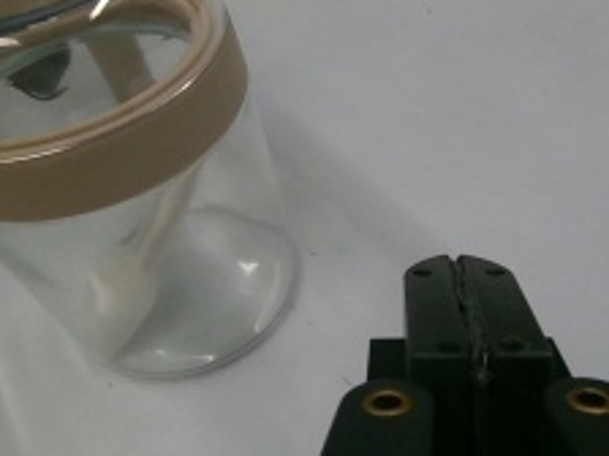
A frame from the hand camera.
Of the spot at pixel 482,384 and the jar at 99,183, which has the smaller depth? Answer: the spot at pixel 482,384
Give me the depth of the spot at pixel 447,50. (Unit: centimetres) Answer: approx. 28.3 cm
Work out whether the spot at pixel 572,242 or the spot at pixel 322,25 is the more distant one. Answer: the spot at pixel 322,25
What's the distance to the spot at pixel 118,378 from the camera position? (Unit: centimetres) Answer: approx. 19.8 cm
